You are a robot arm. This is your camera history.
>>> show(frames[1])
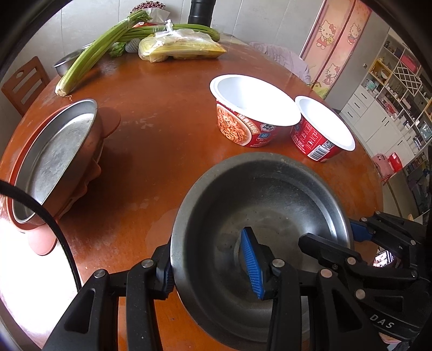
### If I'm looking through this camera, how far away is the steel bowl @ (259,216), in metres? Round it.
~0.14 m

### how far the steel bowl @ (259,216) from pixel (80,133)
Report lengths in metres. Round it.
~0.19 m

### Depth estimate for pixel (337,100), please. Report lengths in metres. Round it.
~1.81 m

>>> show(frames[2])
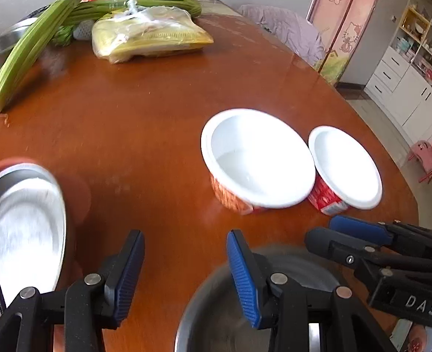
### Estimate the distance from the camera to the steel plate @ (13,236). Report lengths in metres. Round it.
~0.12 m

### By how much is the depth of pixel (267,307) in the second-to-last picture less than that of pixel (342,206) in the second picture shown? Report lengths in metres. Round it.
0.11 m

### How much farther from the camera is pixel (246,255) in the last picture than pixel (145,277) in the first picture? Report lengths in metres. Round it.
0.03 m

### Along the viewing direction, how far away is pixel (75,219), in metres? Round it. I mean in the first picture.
~0.11 m

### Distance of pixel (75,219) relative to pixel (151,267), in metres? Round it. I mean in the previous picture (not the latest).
~0.11 m

